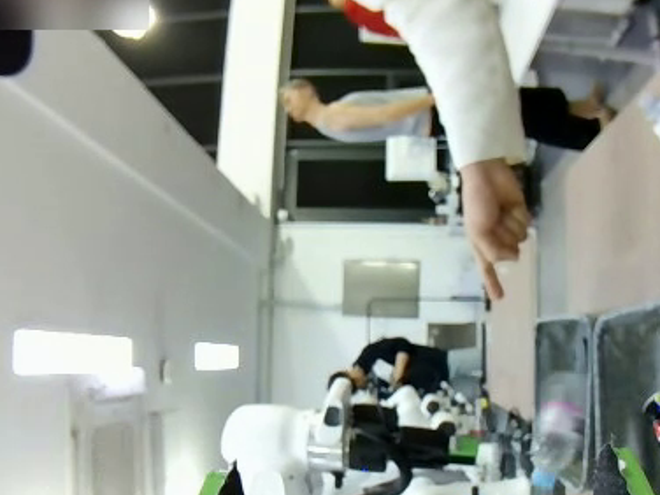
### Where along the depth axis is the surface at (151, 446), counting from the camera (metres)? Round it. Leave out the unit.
3.42

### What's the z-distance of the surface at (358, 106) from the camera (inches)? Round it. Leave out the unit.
123

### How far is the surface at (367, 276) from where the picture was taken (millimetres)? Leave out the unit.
5727

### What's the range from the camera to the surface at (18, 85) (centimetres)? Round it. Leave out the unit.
228

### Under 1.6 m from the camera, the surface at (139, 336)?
nope

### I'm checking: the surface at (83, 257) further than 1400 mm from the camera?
yep

